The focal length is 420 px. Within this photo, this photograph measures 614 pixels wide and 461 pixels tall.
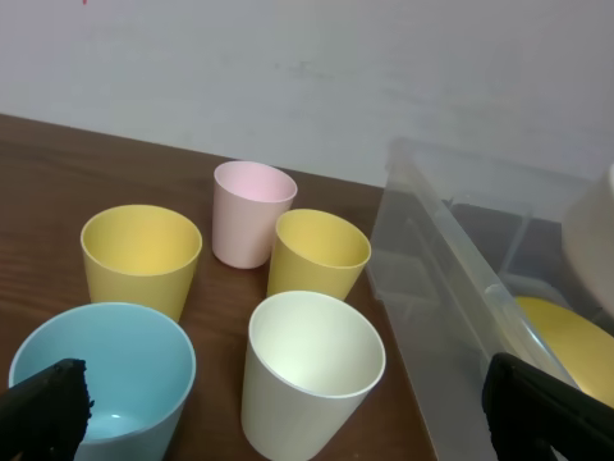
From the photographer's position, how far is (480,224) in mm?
461

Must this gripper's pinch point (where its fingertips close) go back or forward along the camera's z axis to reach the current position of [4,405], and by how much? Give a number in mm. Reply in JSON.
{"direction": "back", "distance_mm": 27}

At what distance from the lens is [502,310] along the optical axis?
0.19 meters

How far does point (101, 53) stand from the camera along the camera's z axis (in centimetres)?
49.6

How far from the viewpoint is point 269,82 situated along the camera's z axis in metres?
0.54

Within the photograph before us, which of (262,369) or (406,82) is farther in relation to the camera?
(406,82)

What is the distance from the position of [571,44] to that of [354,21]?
0.921ft

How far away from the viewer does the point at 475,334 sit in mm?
230

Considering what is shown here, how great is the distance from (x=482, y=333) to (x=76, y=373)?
19.1cm

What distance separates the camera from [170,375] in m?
0.21

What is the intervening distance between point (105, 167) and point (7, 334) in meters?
0.26

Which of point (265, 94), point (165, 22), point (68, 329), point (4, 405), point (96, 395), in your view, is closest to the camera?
point (4, 405)

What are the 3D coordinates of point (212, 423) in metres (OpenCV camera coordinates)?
(-0.059, 0.121, 0.255)

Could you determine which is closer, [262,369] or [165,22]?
[262,369]

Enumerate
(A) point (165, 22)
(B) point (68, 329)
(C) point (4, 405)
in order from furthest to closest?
(A) point (165, 22) > (B) point (68, 329) > (C) point (4, 405)

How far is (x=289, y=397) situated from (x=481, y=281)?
0.367ft

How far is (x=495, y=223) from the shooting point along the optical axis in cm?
46.2

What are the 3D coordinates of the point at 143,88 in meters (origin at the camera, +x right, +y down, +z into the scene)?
(-0.212, -0.184, 0.525)

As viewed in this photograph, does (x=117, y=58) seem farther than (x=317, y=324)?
Yes

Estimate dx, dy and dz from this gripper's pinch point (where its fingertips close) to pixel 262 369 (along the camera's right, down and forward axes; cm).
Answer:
(-1.4, 3.5, 10.9)

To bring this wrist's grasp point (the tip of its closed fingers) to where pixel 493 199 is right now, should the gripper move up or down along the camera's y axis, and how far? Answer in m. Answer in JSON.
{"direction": "up", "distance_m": 0.067}

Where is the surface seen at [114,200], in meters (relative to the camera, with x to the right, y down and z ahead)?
(-0.204, -0.032, 0.425)

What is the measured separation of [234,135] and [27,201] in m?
0.27

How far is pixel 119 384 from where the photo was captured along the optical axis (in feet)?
0.75

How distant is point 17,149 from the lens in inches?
17.99

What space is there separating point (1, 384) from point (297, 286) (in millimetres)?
195

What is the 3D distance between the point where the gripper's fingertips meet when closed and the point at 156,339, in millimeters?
138
